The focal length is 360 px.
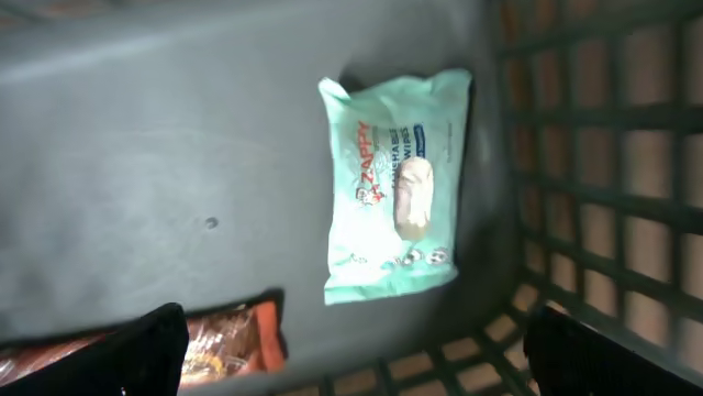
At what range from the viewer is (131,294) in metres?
0.209

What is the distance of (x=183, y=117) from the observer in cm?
19.1

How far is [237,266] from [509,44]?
7.67 inches

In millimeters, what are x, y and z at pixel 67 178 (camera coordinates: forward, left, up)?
(190, 155, 11)

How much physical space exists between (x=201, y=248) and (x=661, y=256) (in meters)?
0.221

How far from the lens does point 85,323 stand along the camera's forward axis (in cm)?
21.0

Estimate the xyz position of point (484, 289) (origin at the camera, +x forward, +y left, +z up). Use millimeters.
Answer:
(236, -87, -60)

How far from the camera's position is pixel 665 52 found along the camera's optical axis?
11.7 cm

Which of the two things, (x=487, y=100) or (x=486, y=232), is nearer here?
(x=487, y=100)

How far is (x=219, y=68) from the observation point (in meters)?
0.187

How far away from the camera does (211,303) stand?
8.53 inches

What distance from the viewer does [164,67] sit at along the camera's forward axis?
0.184 m

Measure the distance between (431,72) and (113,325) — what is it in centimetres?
23.9

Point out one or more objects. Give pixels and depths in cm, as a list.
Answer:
- orange wrapper (225, 337): 20.6 cm
- mint-green wipes pack (392, 180): 19.2 cm

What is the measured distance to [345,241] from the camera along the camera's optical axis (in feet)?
0.656

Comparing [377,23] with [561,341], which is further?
[377,23]

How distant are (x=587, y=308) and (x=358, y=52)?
181 millimetres
